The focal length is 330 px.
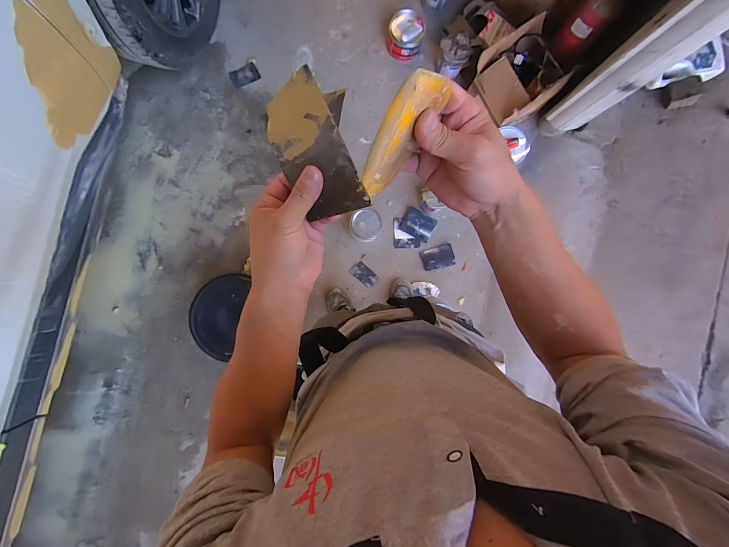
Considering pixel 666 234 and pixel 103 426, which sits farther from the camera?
pixel 666 234

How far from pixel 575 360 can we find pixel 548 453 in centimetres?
14.8

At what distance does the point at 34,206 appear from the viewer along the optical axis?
0.814 meters

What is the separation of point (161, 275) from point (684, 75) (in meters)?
2.398

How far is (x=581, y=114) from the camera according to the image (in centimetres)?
124.2

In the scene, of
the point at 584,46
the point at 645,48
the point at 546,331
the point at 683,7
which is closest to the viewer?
the point at 546,331

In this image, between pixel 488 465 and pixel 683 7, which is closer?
pixel 488 465

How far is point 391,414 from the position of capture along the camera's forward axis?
0.288 meters

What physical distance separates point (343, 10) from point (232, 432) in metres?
1.648

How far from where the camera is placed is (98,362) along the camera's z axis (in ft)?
4.493

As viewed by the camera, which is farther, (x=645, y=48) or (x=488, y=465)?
(x=645, y=48)

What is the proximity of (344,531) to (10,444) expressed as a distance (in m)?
1.286

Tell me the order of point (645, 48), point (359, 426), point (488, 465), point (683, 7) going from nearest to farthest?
point (488, 465) → point (359, 426) → point (683, 7) → point (645, 48)

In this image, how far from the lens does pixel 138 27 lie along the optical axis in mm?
987

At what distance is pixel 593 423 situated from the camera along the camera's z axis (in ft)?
0.893

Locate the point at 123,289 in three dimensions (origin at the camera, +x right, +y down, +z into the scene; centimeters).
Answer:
(-102.6, 6.7, 138.8)

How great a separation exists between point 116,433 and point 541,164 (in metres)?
2.159

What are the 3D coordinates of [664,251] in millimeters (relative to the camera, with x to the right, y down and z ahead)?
(1374, -99, 1490)

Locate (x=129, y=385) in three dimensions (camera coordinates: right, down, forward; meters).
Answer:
(-0.986, 0.469, 1.370)

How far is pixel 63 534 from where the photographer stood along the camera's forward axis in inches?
50.94

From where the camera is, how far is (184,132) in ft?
4.481

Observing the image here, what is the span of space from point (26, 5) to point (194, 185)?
2.356 ft

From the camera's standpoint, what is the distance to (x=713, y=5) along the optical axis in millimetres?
759
